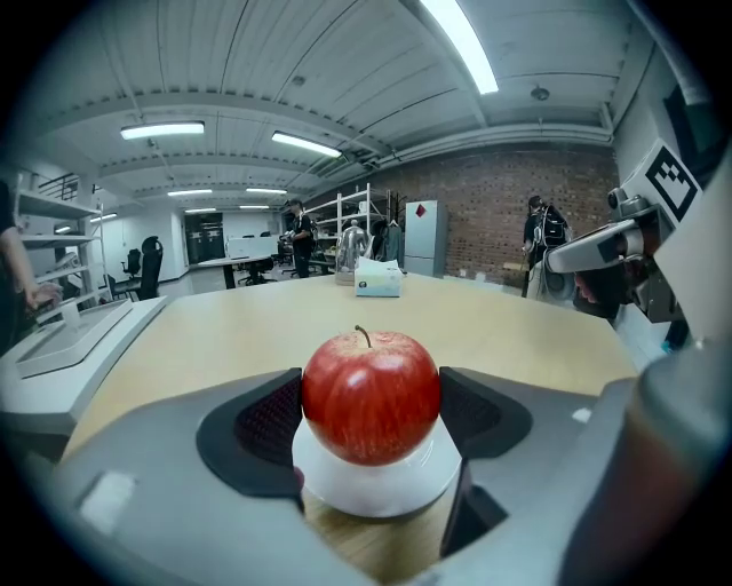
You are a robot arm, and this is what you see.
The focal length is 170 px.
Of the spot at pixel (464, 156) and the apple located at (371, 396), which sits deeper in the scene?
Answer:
the spot at pixel (464, 156)
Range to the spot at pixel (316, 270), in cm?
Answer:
480.4 cm from the camera.
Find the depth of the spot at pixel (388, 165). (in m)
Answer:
Approximately 3.019 m.
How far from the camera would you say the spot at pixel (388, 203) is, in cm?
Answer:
The camera is 337.6 cm from the spot at pixel (388, 203).
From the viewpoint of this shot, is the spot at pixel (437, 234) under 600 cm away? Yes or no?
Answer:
Yes.
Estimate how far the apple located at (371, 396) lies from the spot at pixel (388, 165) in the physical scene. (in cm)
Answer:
Somewhere around 390.2 cm.
